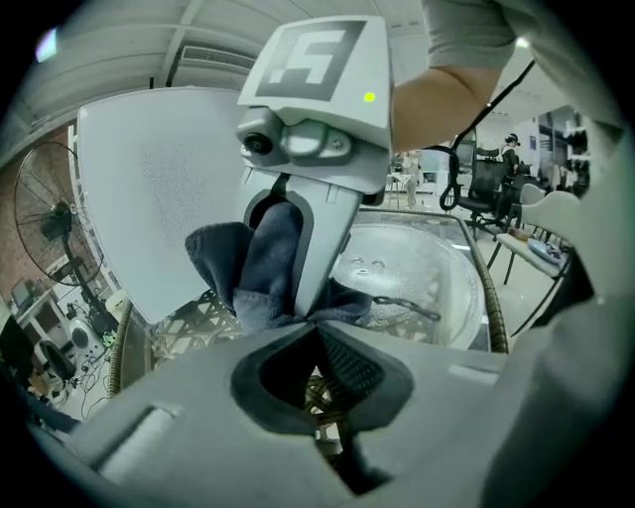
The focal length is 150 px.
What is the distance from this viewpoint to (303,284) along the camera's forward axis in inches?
4.52

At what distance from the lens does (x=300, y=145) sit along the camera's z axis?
3.42 inches

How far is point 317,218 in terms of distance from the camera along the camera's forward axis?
0.359 ft

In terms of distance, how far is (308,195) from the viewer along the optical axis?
4.25 inches

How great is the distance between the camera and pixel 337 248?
0.363 ft

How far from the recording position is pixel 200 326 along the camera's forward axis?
0.518 ft

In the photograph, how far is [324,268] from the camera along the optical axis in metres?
0.11
